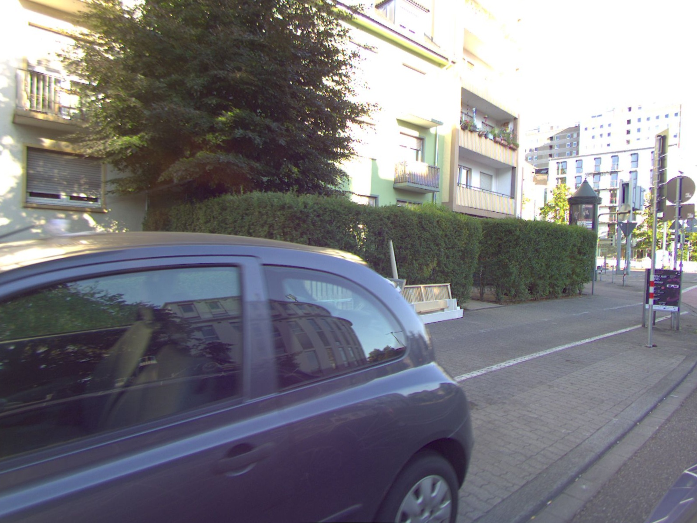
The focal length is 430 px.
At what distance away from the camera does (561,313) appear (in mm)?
10497

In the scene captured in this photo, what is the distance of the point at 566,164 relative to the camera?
76783 millimetres

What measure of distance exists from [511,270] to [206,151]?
8.61 metres

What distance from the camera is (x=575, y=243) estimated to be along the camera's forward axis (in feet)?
47.5

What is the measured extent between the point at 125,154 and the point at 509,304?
10.1 meters

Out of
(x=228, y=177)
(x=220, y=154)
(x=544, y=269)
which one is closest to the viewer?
(x=220, y=154)

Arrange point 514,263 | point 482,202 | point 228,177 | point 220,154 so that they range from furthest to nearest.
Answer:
point 482,202 → point 514,263 → point 228,177 → point 220,154

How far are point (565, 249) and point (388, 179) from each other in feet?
25.9

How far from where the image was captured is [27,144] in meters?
10.8

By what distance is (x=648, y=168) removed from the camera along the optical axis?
6788 centimetres

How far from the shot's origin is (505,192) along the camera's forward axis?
25.9 m

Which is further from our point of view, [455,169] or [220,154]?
[455,169]

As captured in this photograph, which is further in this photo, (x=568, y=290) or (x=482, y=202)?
(x=482, y=202)

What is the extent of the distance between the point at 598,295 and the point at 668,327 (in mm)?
6357

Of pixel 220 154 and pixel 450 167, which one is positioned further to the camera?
pixel 450 167

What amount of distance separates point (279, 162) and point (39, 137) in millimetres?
6340

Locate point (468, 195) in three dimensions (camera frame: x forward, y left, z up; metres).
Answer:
(21.72, -6.04, 3.19)

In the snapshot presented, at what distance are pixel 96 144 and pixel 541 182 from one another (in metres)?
82.0

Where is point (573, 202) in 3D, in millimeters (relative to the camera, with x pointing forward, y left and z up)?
(23689, -12396, 3160)

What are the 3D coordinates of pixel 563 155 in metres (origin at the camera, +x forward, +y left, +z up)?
(77.21, -38.52, 18.28)

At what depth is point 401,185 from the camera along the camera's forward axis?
1894 centimetres

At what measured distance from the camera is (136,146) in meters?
7.91

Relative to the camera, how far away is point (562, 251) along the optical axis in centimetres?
1391
